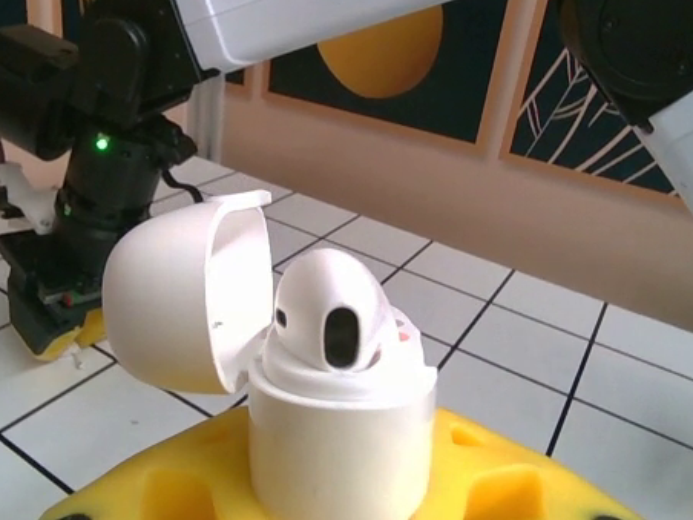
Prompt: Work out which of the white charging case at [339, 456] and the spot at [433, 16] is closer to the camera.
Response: the white charging case at [339, 456]

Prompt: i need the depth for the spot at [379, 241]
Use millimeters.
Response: 712 mm

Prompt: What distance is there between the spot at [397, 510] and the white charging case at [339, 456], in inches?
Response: 0.4 in

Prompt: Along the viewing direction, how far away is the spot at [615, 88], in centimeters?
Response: 26.2 cm

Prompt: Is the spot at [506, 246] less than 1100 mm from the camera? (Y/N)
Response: Y

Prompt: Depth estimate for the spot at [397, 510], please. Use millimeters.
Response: 63 mm

